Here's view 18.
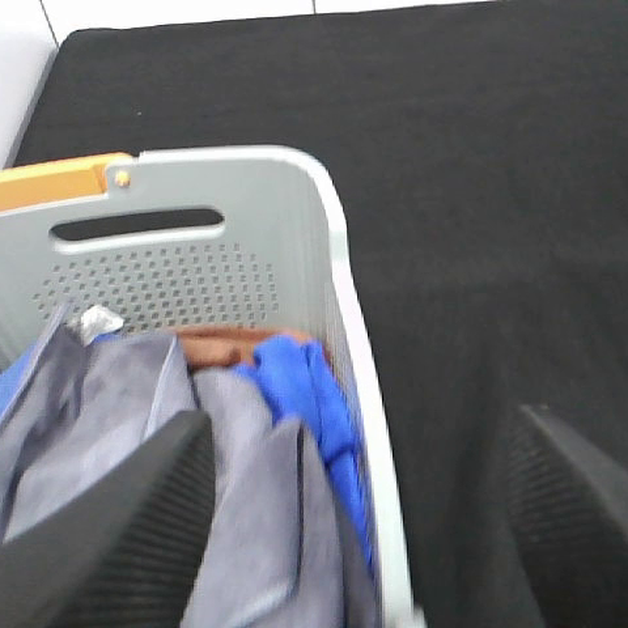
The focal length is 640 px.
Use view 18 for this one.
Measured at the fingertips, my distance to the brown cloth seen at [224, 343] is 36.0 cm.
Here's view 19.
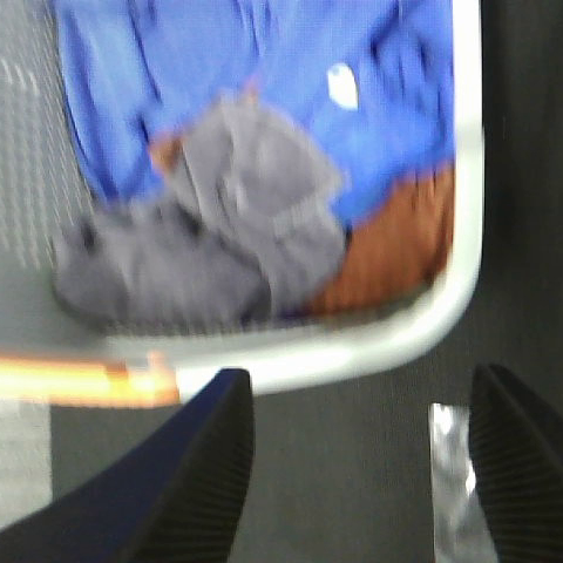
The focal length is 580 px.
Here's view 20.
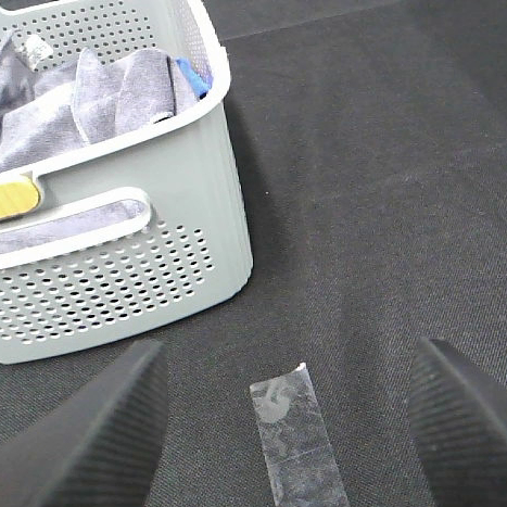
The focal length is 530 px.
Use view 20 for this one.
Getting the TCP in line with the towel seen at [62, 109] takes 19.2 cm to the left and 0.9 cm up.
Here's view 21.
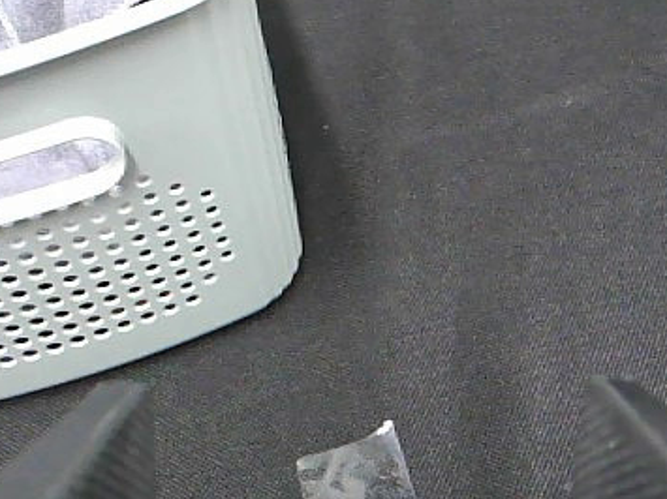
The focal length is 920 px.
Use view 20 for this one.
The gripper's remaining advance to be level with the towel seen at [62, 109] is 38.7 cm.
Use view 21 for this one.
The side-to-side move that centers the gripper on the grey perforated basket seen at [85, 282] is 10.9 cm to the left.
